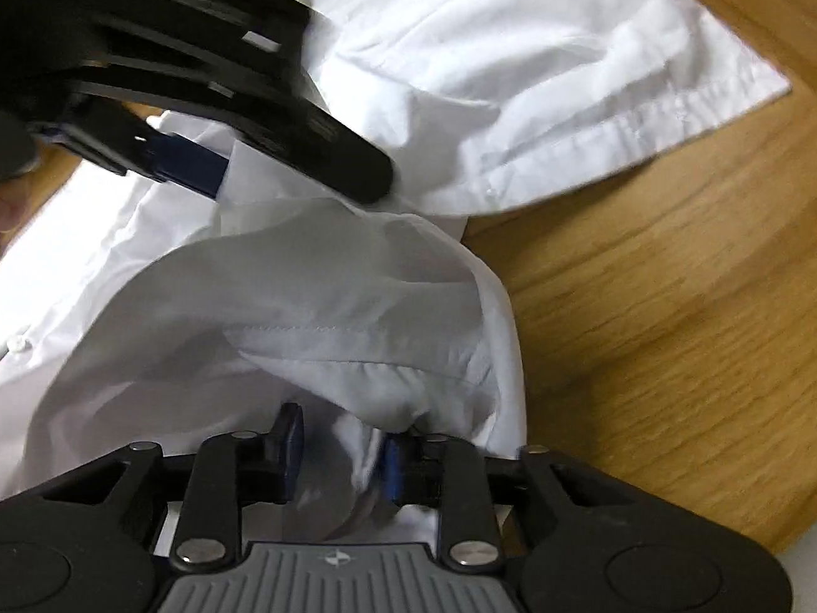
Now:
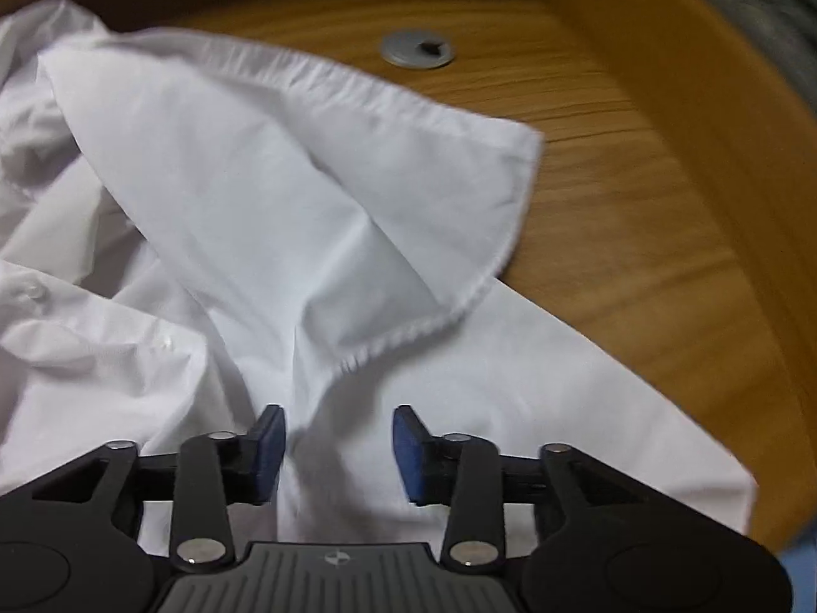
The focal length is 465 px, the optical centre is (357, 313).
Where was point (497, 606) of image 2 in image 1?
on the gripper
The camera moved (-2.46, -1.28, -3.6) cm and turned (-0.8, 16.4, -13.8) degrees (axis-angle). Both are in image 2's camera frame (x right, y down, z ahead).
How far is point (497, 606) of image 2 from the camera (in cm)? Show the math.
Match in image 1: it moves with the camera, so can't triangulate
Depth ≈ 4.5 cm
